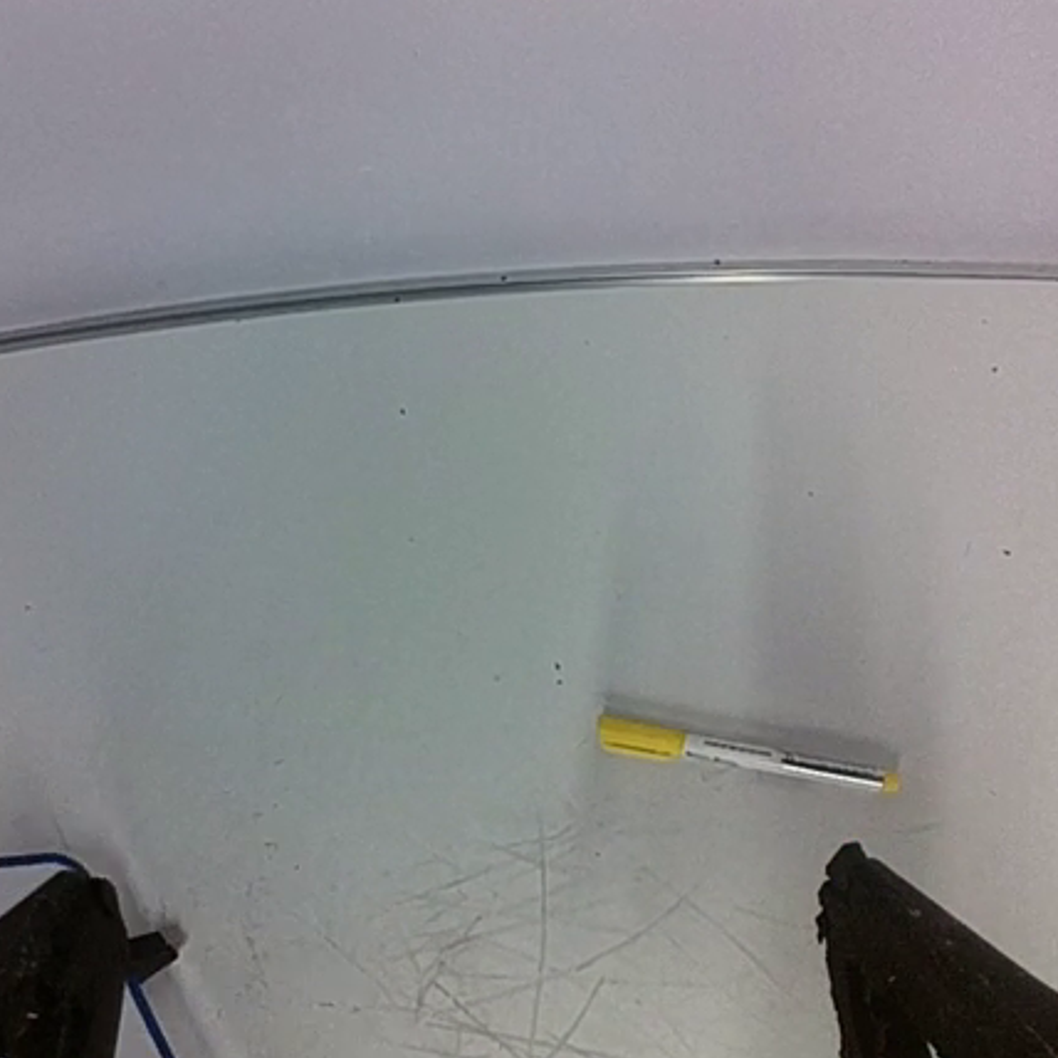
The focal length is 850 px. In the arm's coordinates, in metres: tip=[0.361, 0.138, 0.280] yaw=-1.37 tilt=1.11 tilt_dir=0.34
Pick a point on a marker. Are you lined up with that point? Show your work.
Marker: pixel (626, 737)
Where the gripper would land if it went straight down: (651, 994)
Error right in the image: about -0.003 m
Error up in the image: about 0.118 m
Image right, in the arm's axes = (cos(yaw), sin(yaw)) = (cos(-1.37), sin(-1.37)) = (0.199, -0.980)
Image up, in the arm's axes = (-sin(yaw), cos(yaw)) = (0.980, 0.199)
Move = error right * image right + error up * image up = -0.003 * (0.199, -0.980) + 0.118 * (0.980, 0.199) = (0.115, 0.026) m
Target = tip + move = (0.361, 0.138) + (0.115, 0.026) = (0.476, 0.164) m
Distance to move = sqrt(0.115^2 + 0.026^2) = 0.118 m
Lined up (within 0.02 m)? 0.118 >= 0.02, so no
